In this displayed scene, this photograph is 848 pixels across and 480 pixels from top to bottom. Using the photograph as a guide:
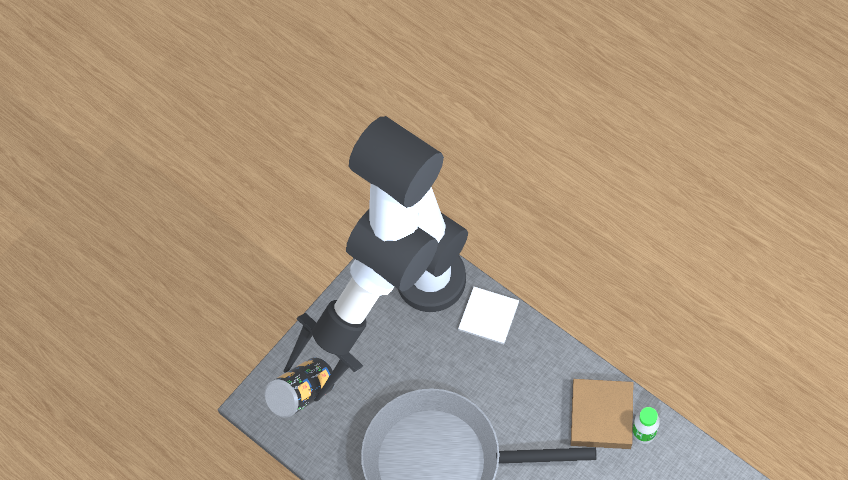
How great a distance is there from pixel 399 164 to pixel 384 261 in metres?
0.169

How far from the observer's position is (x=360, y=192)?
389.8cm

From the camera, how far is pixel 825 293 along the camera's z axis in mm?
3730

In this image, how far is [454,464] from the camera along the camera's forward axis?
8.882 ft

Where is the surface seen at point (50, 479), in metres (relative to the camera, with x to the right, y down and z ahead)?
(-0.877, 0.562, 3.620)

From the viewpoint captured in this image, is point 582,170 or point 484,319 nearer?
point 484,319

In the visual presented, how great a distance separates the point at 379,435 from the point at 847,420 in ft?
4.533

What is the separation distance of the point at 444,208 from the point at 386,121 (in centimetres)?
155.5

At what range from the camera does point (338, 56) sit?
13.342 feet

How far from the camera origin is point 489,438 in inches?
106.19

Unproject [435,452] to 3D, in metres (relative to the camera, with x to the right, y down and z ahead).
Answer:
(0.020, 0.375, 2.718)

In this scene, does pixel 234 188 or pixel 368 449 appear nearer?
pixel 368 449

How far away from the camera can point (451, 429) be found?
8.970 ft

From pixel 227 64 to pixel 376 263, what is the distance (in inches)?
71.77

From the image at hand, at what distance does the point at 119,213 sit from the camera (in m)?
3.902

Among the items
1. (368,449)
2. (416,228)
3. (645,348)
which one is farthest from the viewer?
(645,348)

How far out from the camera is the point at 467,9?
411.0cm
